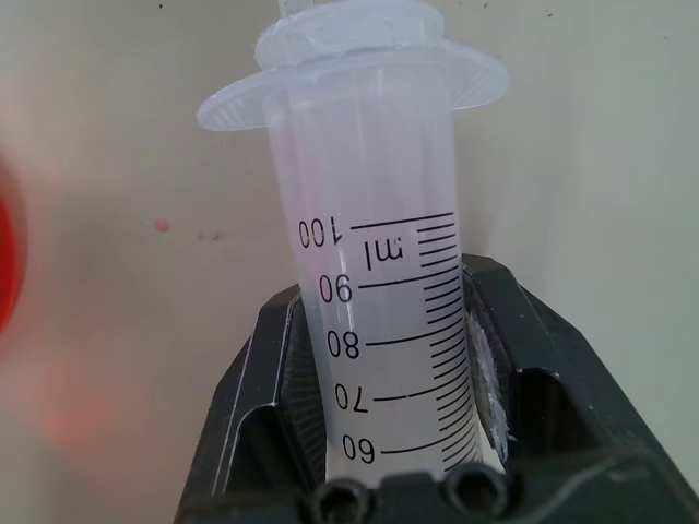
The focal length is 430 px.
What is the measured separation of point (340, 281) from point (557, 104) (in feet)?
0.222

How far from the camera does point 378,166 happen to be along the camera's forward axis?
71 mm

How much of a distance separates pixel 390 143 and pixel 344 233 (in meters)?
0.017

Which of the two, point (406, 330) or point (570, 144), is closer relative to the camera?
point (406, 330)

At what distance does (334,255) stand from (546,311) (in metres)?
0.035

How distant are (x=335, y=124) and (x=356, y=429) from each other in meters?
0.054

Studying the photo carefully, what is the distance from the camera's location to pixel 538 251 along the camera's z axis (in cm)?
10.1

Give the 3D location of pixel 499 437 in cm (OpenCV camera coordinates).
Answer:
(2.4, 2.7, 6.7)

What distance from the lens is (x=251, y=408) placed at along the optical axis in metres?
0.062

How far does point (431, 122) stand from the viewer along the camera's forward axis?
0.241ft

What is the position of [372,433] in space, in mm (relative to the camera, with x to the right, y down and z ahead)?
(5, 31, 78)

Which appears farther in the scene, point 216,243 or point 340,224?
point 216,243

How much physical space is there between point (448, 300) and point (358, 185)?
26 millimetres

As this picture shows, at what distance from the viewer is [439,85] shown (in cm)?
7.5

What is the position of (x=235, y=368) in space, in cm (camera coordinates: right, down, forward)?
(-1.7, 1.7, 6.7)

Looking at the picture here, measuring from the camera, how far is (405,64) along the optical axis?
7.2cm

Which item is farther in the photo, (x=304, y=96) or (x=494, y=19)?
(x=494, y=19)

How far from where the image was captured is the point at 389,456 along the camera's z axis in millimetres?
78

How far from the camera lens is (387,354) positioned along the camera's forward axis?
76 mm

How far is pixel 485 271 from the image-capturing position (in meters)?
0.076

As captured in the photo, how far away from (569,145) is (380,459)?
80 millimetres
